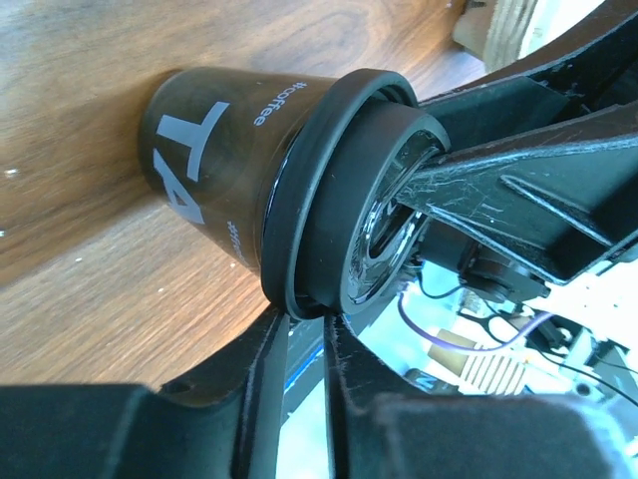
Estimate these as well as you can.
Find the difference in distance from the camera, pixel (246, 38) versus pixel (244, 412). Answer in meters.
Answer:
0.124 metres
what depth is pixel (557, 211) at
Answer in meters.
Answer:
0.137 metres
From pixel (557, 211), how far is pixel (471, 327) (meters)?
Answer:
0.972 metres
